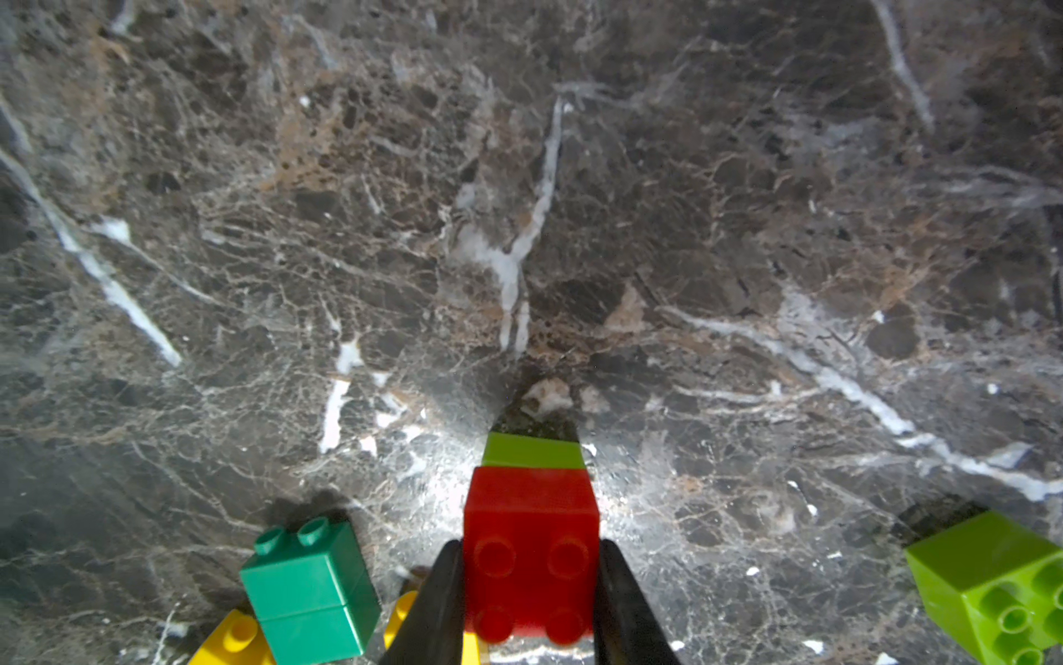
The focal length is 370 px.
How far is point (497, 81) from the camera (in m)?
0.107
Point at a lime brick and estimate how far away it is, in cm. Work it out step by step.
Location: (511, 451)
Endpoints: (485, 449), (581, 452)
Span in the image = √((581 − 485)² + (452 − 449)²) = 96 px
Real span ≈ 3.0 cm
Depth = focal length × real span / span in the image = 370 × 3.0 / 96 = 11.6 cm
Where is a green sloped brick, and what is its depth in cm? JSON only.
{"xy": [300, 573], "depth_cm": 12.2}
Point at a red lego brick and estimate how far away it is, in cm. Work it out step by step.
Location: (529, 509)
Endpoints: (464, 554), (598, 557)
Span in the image = √((598 − 464)² + (557 − 554)²) = 134 px
Real span ≈ 3.1 cm
Depth = focal length × real span / span in the image = 370 × 3.1 / 134 = 8.6 cm
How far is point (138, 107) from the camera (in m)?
0.110
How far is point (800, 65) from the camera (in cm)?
10.5
